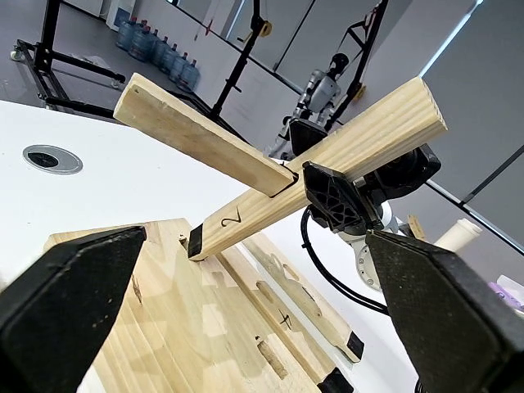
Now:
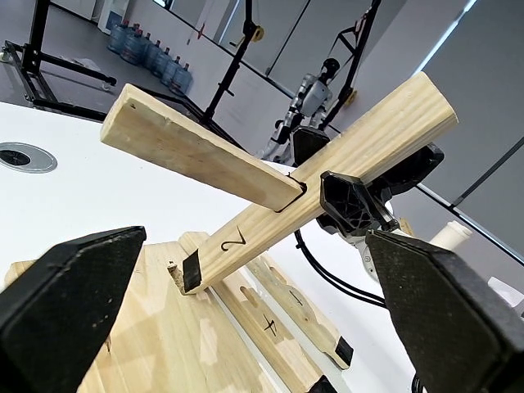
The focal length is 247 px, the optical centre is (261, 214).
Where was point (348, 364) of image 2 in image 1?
[359, 358]
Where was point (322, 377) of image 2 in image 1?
[335, 369]
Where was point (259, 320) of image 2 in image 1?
[274, 314]
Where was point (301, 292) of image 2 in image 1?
[313, 289]
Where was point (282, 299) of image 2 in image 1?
[295, 295]
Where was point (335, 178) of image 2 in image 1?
moved
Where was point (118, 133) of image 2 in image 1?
moved
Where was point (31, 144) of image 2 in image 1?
[57, 146]
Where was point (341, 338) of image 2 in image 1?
[352, 333]
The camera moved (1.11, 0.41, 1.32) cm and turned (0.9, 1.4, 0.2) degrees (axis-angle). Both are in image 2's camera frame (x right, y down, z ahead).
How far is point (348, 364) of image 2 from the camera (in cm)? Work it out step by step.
Same point in image 1: (359, 358)
Lens distortion: small
With the camera's turn undone = (359, 358) rotated by (-0.9, -1.4, -0.2) degrees = (353, 362)
Shift in x = 353 − 348 = 5 px, too small to triangulate
Depth ≈ 30.6 cm
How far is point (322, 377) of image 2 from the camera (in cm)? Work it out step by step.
Same point in image 1: (335, 369)
Lens distortion: small
With the camera's turn undone = (335, 369) rotated by (-0.9, -1.4, -0.2) degrees = (330, 373)
Shift in x = 330 − 322 = 8 px, too small to triangulate
Depth ≈ 25.8 cm
